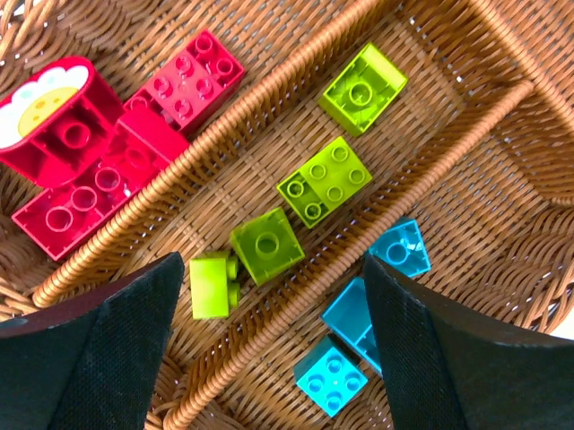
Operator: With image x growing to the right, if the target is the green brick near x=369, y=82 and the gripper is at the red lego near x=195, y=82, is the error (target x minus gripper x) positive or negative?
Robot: positive
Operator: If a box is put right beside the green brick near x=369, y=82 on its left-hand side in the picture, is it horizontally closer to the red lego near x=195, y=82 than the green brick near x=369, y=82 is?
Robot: yes
